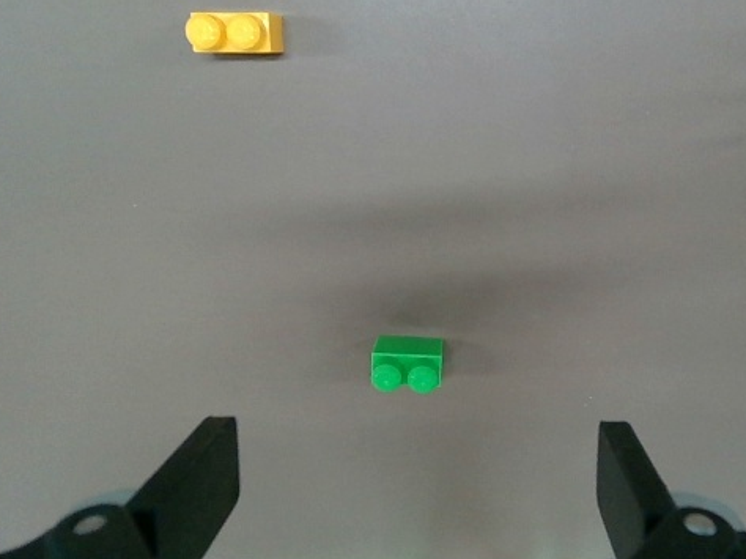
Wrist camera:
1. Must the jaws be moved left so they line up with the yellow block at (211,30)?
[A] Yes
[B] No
A
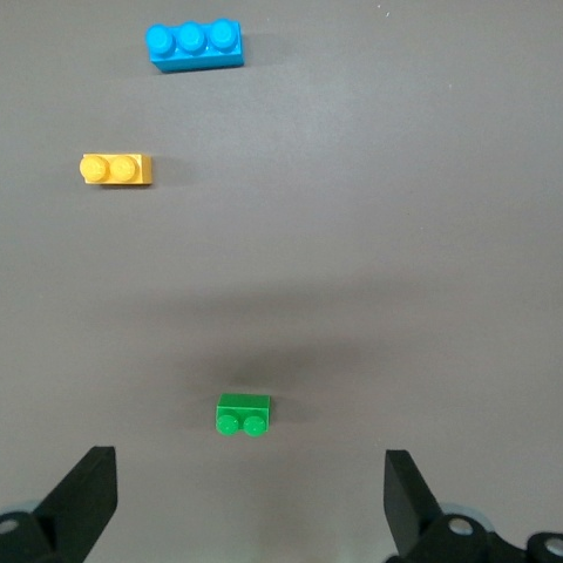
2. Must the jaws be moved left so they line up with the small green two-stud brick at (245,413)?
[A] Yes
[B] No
A
